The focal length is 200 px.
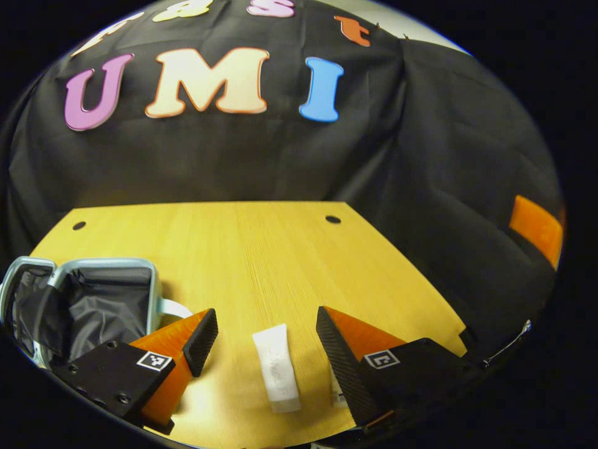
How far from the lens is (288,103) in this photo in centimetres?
52.3

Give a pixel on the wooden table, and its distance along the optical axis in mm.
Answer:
[254, 249], 433 mm

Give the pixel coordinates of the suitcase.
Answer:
(80, 305)

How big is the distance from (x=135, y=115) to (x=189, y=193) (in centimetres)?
36.0

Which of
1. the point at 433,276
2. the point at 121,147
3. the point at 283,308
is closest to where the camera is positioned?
the point at 283,308

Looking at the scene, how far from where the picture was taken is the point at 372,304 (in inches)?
13.58

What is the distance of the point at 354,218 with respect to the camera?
0.667m

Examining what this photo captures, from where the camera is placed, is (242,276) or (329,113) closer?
(242,276)

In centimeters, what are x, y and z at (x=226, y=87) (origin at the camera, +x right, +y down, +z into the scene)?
(-18.8, -46.0, 42.5)

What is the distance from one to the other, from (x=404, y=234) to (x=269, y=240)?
0.864 meters

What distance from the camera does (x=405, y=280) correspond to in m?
0.417

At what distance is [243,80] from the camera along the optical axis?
1.392 ft

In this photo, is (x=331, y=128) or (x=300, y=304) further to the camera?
(x=331, y=128)

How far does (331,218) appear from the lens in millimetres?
633

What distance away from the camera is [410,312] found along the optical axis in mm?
331

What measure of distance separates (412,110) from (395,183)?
0.478 m

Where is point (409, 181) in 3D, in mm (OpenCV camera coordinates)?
(596, -256, 923)

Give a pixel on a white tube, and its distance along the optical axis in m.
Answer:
[276,368], 0.204 m

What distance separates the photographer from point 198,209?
546 mm

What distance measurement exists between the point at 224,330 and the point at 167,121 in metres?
0.617
